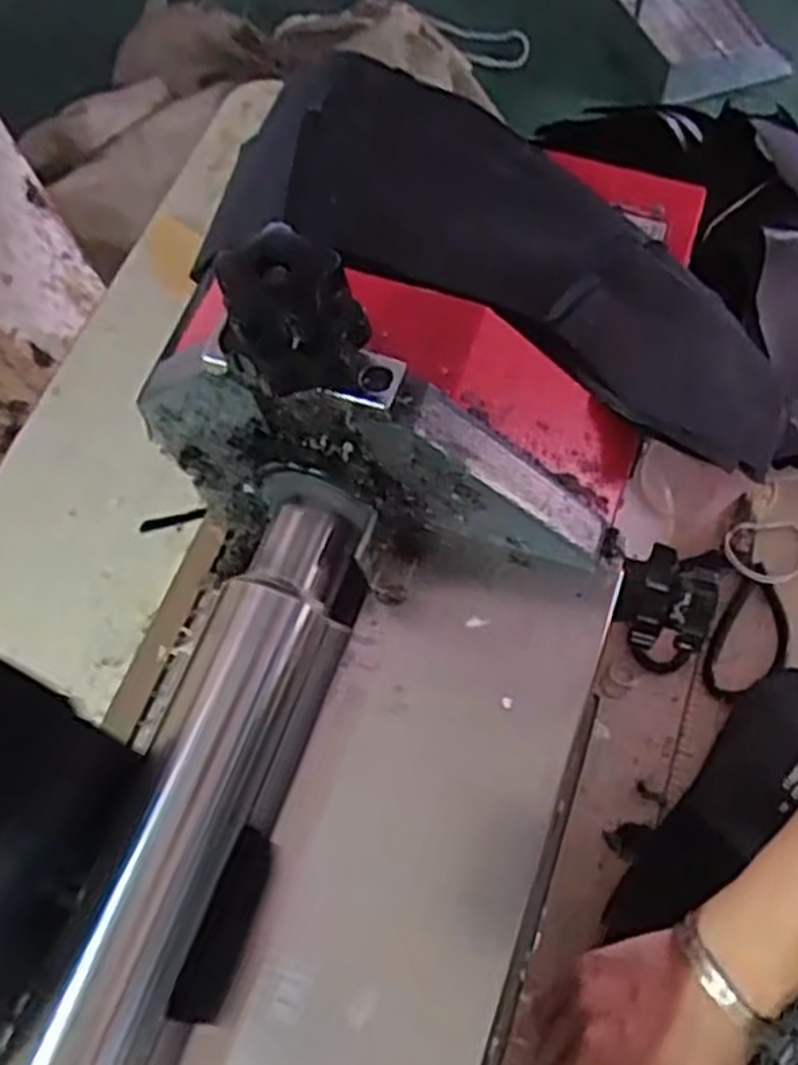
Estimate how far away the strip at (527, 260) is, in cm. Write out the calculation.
Edges: (222, 197), (781, 398)
Physical span ≈ 28.5 cm
Span in the image = sqrt((781 - 222)^2 + (398 - 197)^2) = 594 px
Focal length ≈ 900 px
Distance = focal length * physical span / span in the image = 900 * 28.5 / 594 = 43.2 cm
